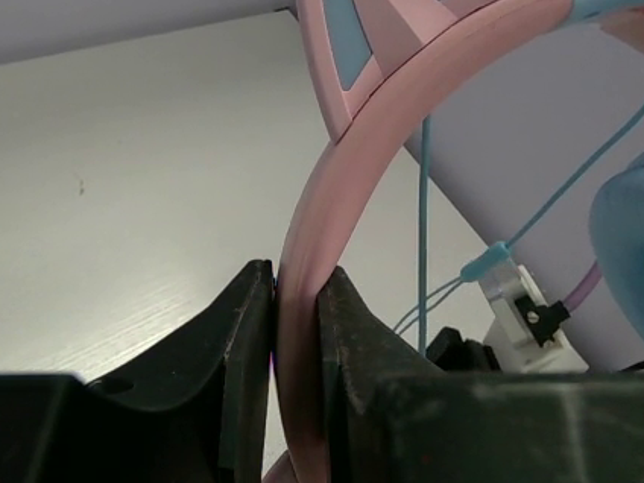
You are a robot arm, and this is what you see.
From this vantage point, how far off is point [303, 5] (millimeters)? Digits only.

118

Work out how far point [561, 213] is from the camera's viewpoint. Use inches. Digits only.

30.0

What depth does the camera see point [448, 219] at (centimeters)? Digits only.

83.6

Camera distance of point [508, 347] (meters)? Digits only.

0.337

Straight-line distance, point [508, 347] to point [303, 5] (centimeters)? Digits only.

26.7

